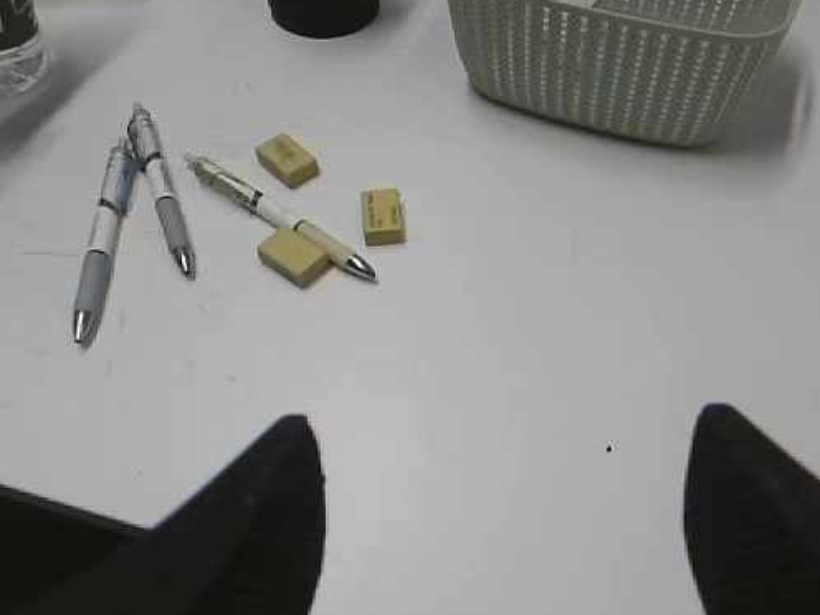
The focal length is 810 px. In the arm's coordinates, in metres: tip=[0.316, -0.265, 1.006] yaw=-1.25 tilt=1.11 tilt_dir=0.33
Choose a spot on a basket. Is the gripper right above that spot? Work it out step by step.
Basket: pixel (637, 37)
Where the gripper would land: below the picture
Gap right in the picture ≈ 0.073 m
Gap up in the picture ≈ 0.331 m
Picture right, in the arm's axes = (cos(yaw), sin(yaw)) = (cos(-1.25), sin(-1.25)) = (0.315, -0.949)
Picture up, in the arm's axes = (-sin(yaw), cos(yaw)) = (0.949, 0.315)
Move = gap right · picture right + gap up · picture up = 0.073 · (0.315, -0.949) + 0.331 · (0.949, 0.315) = (0.337, 0.035) m
Goal = tip + move = (0.316, -0.265) + (0.337, 0.035) = (0.653, -0.230) m
Length of the move = √(0.337² + 0.035²) = 0.339 m
Lined up (within 0.02 m)? 0.339 ≥ 0.02, so no
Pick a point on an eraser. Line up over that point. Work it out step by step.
Eraser: pixel (280, 152)
Where the gripper would land: below the picture
Gap right in the picture ≈ -0.129 m
Gap up in the picture ≈ 0.313 m
Picture right, in the arm's axes = (cos(yaw), sin(yaw)) = (cos(-1.25), sin(-1.25)) = (0.315, -0.949)
Picture up, in the arm's axes = (-sin(yaw), cos(yaw)) = (0.949, 0.315)
Move = gap right · picture right + gap up · picture up = -0.129 · (0.315, -0.949) + 0.313 · (0.949, 0.315) = (0.256, 0.221) m
Goal = tip + move = (0.316, -0.265) + (0.256, 0.221) = (0.572, -0.044) m
Length of the move = √(0.256² + 0.221²) = 0.338 m
Lined up already (within 0.02 m)? 0.338 ≥ 0.02, so no
